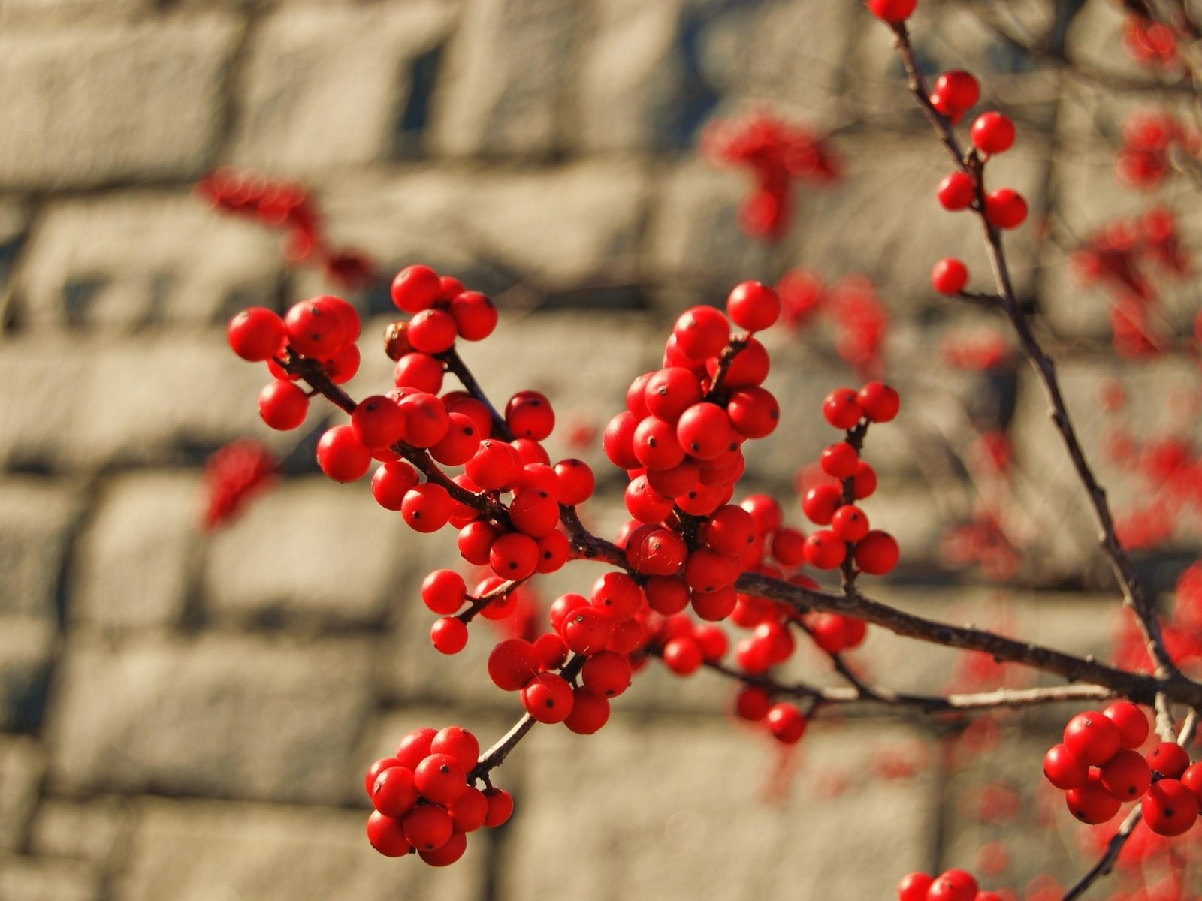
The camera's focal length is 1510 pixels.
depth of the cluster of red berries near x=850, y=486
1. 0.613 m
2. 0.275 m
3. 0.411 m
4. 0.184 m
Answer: 2
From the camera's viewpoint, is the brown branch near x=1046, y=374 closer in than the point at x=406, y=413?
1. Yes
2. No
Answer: 2
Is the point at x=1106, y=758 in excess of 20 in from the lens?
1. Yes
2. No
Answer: 2
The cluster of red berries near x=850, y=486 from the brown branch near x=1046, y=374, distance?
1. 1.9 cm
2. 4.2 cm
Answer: 2
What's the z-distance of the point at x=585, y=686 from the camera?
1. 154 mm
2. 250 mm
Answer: 2
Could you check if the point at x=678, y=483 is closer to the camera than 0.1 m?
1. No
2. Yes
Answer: 1
